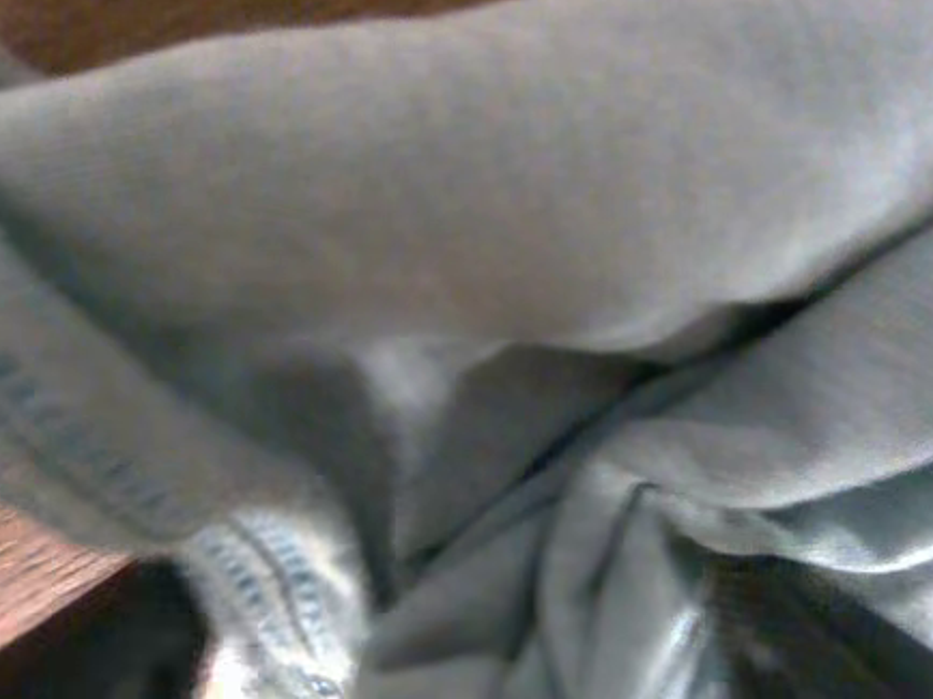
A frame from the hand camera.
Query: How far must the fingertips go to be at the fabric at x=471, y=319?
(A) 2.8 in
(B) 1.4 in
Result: (B) 1.4 in
